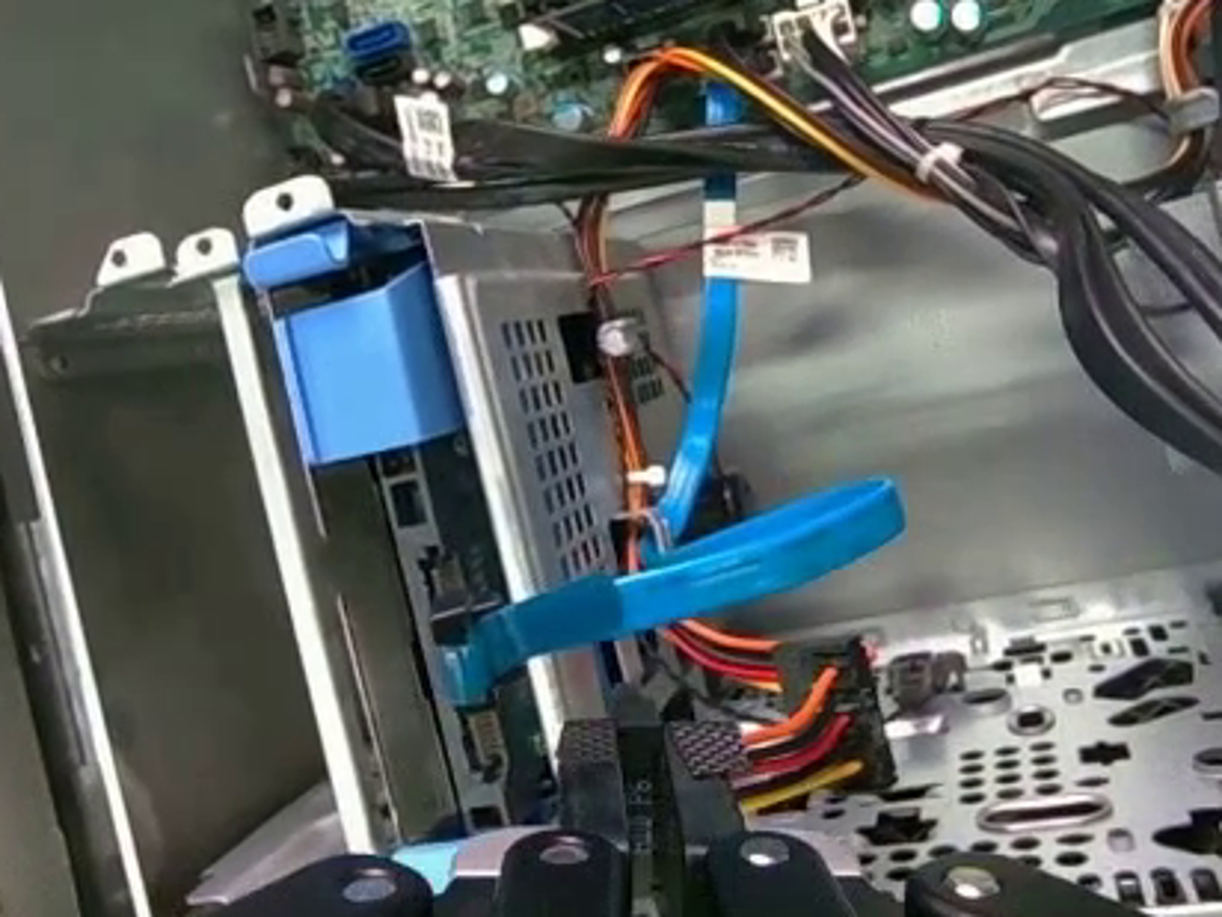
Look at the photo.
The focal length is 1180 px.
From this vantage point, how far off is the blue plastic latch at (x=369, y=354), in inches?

7.8 inches.

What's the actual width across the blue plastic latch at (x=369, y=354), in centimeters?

2.7 centimeters.

